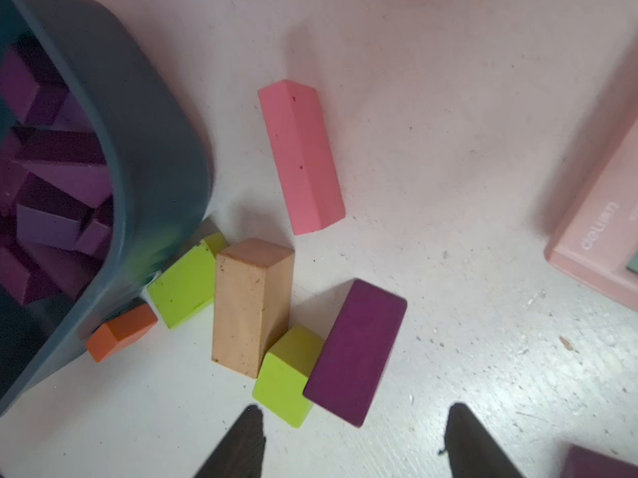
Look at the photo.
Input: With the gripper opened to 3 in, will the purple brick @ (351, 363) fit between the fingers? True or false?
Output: True
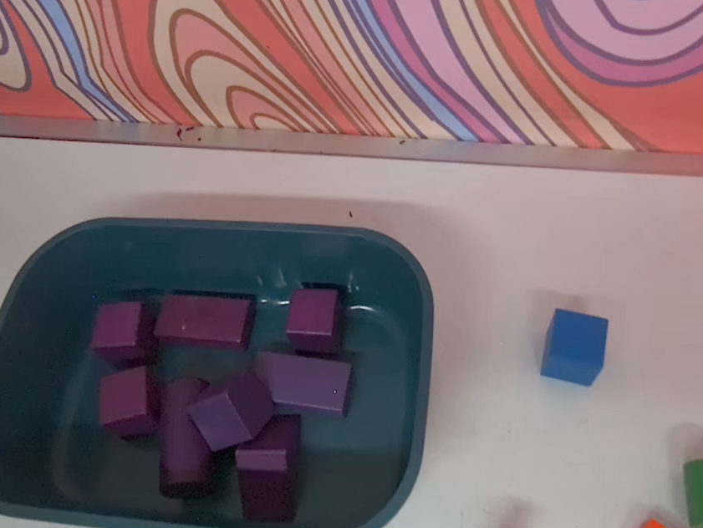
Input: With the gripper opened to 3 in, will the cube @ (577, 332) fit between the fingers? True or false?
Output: True
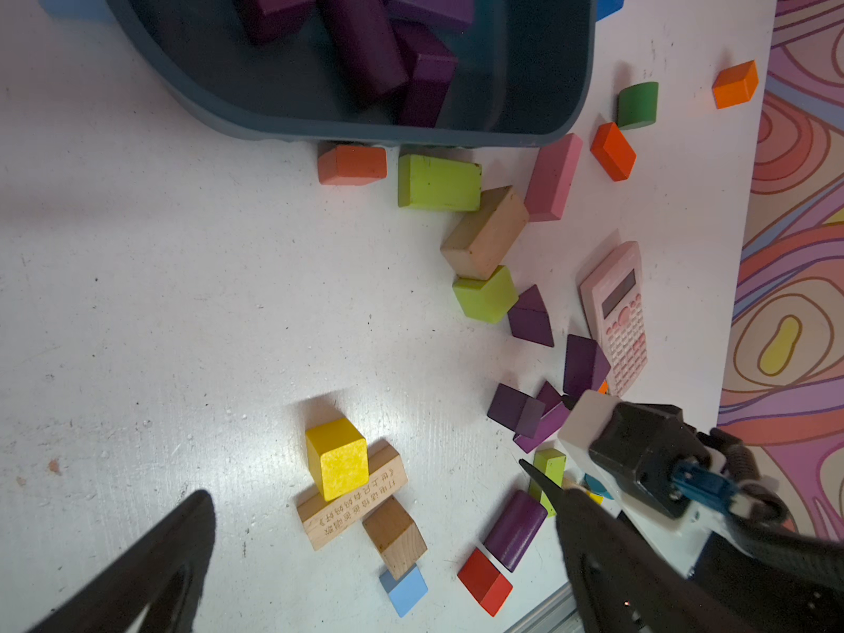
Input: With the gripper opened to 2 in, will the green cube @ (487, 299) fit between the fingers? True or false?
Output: True
